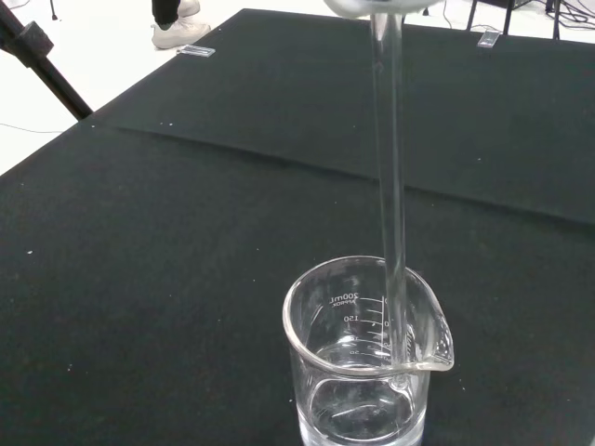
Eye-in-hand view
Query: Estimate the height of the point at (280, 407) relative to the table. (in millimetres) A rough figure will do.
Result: 0 mm
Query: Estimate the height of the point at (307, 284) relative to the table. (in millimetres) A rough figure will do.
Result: 93 mm
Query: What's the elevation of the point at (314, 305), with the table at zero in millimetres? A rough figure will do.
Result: 79 mm
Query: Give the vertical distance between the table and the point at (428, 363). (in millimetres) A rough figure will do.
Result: 95 mm
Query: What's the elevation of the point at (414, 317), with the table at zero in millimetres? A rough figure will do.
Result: 79 mm
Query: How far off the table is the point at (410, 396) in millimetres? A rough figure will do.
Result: 45 mm
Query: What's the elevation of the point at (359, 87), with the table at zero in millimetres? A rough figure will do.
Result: 0 mm
